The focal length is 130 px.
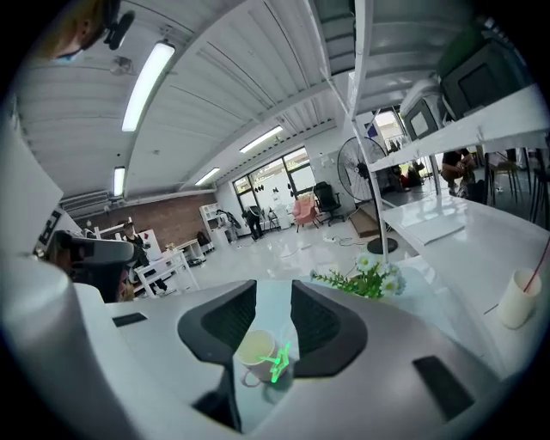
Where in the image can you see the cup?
(255,349)

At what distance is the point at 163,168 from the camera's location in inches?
104.68

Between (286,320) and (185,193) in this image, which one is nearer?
(286,320)

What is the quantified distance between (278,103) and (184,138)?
202.2 centimetres

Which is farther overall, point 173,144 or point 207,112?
point 173,144

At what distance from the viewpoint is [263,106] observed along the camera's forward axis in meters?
2.06

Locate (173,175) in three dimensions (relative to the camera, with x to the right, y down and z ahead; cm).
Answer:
(-313.0, -127.8, 323.9)

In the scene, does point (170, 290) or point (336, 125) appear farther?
point (336, 125)

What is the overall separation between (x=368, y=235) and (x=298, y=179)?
9.206 ft

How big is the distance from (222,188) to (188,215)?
1616 mm

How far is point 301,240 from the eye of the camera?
2.87m

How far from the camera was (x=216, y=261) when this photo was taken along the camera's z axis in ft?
10.81

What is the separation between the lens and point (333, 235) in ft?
8.10

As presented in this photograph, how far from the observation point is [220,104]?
1.65m

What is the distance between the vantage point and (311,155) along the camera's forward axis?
11.972ft

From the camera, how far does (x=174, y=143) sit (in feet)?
6.75

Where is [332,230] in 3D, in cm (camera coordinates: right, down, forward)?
(124.1, 28.9, 273.3)

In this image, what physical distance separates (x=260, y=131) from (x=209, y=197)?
3.50 meters
